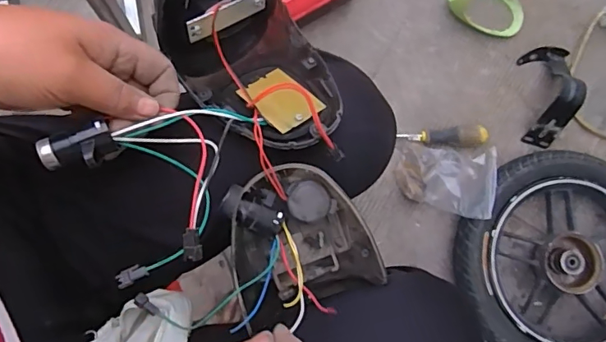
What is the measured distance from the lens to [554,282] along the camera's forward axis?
30.68 inches

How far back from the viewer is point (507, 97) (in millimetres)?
872

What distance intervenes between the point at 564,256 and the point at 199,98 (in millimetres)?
686

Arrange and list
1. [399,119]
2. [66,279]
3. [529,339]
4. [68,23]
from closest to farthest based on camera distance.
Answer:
1. [68,23]
2. [66,279]
3. [529,339]
4. [399,119]

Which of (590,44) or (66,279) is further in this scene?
(590,44)

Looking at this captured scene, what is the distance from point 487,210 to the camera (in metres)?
0.742

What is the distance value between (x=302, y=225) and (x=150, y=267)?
119 millimetres

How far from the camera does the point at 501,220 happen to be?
0.775 m

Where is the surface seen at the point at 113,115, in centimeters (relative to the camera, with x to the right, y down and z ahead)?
(-12.0, -3.5, 30.5)

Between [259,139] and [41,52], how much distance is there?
140 millimetres

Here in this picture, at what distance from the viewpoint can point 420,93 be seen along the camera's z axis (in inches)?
34.76

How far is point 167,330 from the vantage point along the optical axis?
36.4 cm

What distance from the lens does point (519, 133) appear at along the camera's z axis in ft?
2.830

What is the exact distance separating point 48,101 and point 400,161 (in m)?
0.636

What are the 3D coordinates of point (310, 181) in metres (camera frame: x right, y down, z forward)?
(0.006, 0.008, 0.352)

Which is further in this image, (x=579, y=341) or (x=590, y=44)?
(x=590, y=44)

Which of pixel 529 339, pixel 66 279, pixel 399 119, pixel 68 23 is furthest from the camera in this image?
pixel 399 119

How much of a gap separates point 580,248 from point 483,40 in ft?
1.311

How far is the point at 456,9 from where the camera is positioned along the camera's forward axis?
2.817 feet

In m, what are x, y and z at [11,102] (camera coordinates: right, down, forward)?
(-0.164, -0.039, 0.272)

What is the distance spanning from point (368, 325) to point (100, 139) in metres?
0.226

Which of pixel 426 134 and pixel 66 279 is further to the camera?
pixel 426 134

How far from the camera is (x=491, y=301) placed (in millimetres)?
758
